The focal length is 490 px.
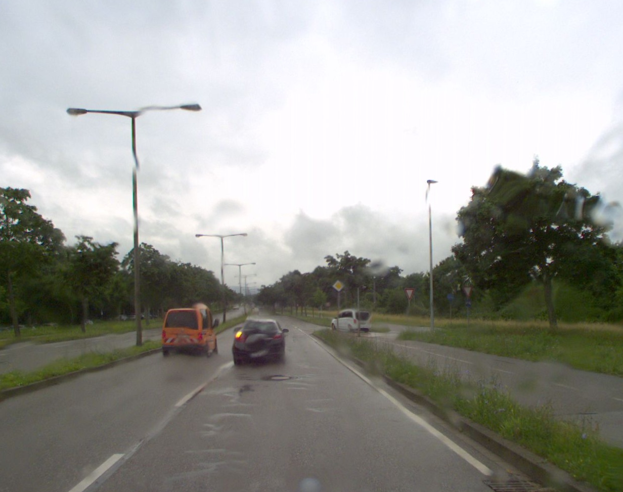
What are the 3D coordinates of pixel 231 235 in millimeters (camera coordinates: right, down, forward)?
(-8868, -940, 53849)

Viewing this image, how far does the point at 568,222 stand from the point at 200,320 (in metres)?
22.8

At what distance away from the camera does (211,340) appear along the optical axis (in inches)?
697

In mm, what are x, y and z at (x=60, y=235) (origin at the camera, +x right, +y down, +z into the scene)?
(-18683, -728, 35757)

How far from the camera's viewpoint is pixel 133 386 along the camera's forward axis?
33.6ft

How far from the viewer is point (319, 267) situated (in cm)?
2583

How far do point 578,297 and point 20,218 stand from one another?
6315cm

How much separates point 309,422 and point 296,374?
5.48 m

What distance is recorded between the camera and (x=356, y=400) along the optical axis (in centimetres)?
845

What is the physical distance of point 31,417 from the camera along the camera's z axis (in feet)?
22.8

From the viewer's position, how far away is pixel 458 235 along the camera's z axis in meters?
33.1

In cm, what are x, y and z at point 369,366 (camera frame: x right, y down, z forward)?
(157, 334, 1342)

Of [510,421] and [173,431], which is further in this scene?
[173,431]

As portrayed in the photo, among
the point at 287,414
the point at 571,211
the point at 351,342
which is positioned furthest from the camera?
the point at 571,211

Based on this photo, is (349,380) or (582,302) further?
(582,302)

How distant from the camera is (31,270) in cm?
3569

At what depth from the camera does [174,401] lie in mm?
8228

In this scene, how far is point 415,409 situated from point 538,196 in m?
26.3

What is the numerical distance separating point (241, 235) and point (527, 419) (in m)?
49.7

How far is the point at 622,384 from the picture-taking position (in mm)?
8591

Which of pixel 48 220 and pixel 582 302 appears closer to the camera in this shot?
pixel 48 220

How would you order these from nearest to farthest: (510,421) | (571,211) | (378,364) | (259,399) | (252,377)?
1. (510,421)
2. (259,399)
3. (252,377)
4. (378,364)
5. (571,211)

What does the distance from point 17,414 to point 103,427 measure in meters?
1.98
